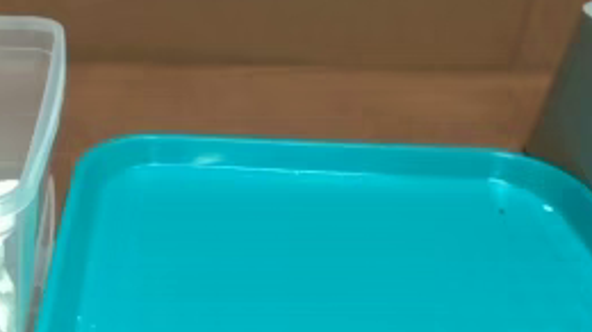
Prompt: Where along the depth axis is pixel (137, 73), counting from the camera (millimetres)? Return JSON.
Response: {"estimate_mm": 581}

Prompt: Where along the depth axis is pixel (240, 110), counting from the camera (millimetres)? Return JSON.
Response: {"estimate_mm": 548}

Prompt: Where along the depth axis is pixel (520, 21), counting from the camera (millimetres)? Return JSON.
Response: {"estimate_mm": 654}

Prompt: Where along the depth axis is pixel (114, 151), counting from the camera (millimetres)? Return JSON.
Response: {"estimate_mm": 444}

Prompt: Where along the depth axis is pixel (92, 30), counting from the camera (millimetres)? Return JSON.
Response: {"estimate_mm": 600}

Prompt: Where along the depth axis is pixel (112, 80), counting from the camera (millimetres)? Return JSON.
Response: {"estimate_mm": 568}

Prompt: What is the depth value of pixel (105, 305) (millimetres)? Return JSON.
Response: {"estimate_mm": 344}

